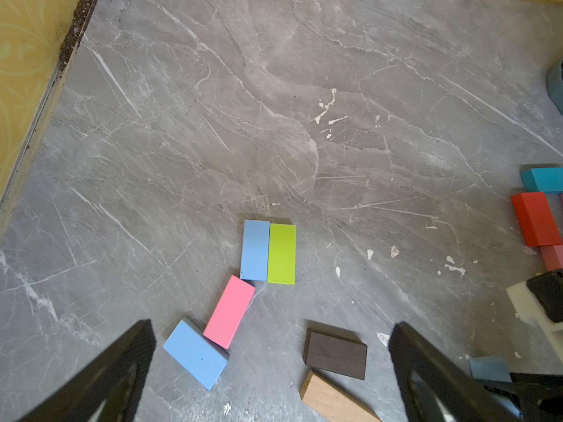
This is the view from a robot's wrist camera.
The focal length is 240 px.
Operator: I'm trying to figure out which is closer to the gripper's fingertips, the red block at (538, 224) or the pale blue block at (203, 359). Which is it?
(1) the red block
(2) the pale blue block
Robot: 2
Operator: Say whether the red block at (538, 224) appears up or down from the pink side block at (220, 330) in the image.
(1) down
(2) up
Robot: 2
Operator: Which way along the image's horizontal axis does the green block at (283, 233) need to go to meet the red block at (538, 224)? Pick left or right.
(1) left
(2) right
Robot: 2
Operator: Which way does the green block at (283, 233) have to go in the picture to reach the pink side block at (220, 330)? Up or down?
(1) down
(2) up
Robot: 1
